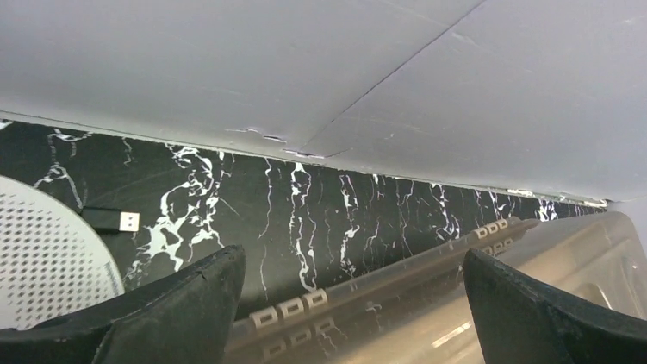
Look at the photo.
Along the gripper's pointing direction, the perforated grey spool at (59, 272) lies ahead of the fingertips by 0.035 metres.
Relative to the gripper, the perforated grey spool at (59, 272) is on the left.
